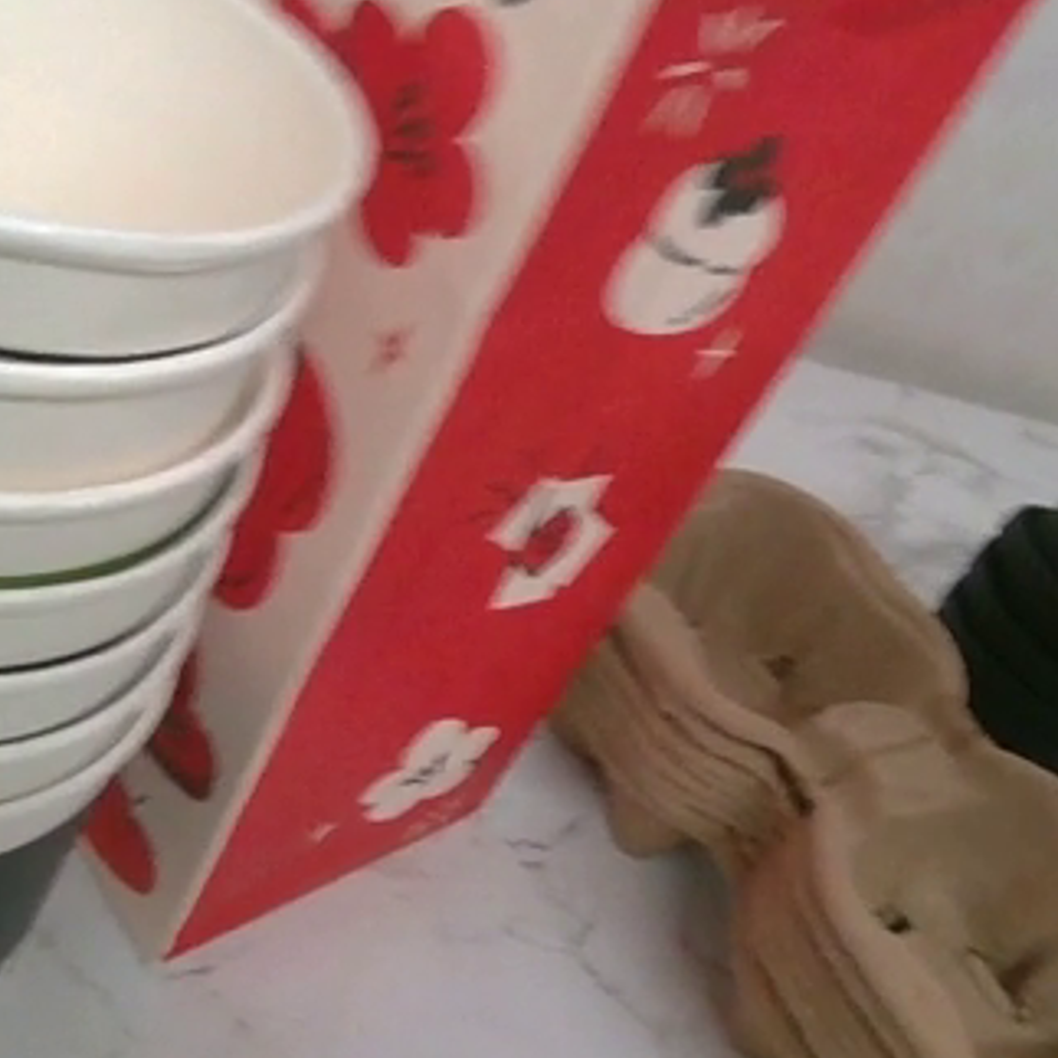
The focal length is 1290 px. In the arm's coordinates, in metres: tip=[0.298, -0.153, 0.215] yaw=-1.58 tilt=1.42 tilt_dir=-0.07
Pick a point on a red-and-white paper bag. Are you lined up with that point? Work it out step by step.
Red-and-white paper bag: pixel (660, 31)
Going straight down, the gripper lands: below the picture
Offset right in the picture ≈ 0.007 m
Offset up in the picture ≈ 0.117 m
Picture right, in the arm's axes = (cos(yaw), sin(yaw)) = (cos(-1.58), sin(-1.58)) = (-0.009, -1.000)
Picture up, in the arm's axes = (-sin(yaw), cos(yaw)) = (1.000, -0.009)
Move = offset right · picture right + offset up · picture up = 0.007 · (-0.009, -1.000) + 0.117 · (1.000, -0.009) = (0.117, -0.008) m
Target = tip + move = (0.298, -0.153) + (0.117, -0.008) = (0.415, -0.161) m
Distance to move = √(0.117² + (-0.008)²) = 0.117 m
Lined up (within 0.02 m)? 0.117 ≥ 0.02, so no
